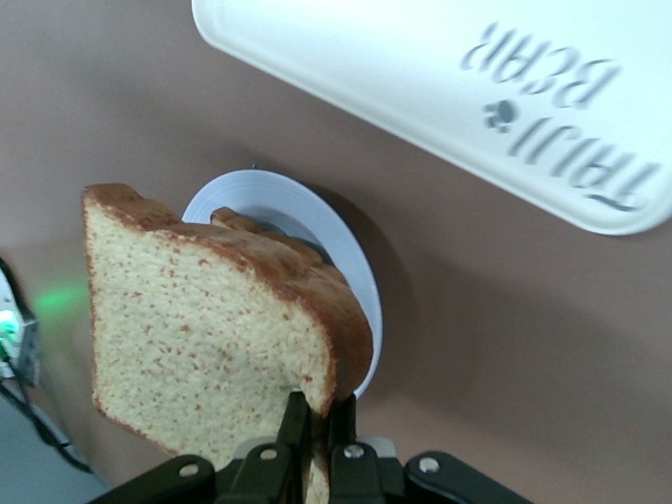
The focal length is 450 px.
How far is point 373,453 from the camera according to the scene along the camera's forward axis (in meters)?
0.117

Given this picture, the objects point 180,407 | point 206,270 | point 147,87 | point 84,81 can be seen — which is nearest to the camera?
point 206,270

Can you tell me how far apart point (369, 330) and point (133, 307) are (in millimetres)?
105

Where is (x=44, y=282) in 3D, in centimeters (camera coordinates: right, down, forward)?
(-42.2, 4.5, 66.3)

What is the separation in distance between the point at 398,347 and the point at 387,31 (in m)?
0.234

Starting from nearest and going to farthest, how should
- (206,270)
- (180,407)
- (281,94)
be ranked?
(206,270) < (180,407) < (281,94)

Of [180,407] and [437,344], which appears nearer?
[180,407]

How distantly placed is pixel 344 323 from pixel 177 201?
0.368 meters

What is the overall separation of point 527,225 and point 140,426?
0.806 ft

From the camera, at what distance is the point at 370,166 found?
33.4 centimetres

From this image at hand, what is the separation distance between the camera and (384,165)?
1.076ft

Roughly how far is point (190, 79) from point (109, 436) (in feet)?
1.782

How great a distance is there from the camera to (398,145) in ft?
1.045

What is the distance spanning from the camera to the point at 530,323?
0.298 m

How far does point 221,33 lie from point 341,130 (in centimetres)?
14.0

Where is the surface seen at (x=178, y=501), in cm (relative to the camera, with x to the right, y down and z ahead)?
(-3.6, 5.6, 10.2)

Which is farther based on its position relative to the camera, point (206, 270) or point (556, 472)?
point (556, 472)

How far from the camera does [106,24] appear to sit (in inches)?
17.81

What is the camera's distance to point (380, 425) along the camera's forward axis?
39.0cm

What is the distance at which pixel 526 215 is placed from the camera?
0.930 ft

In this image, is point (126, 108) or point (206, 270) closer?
point (206, 270)

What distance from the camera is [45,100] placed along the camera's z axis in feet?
1.777

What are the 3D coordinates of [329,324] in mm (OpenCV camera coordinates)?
(-2, 22, 135)
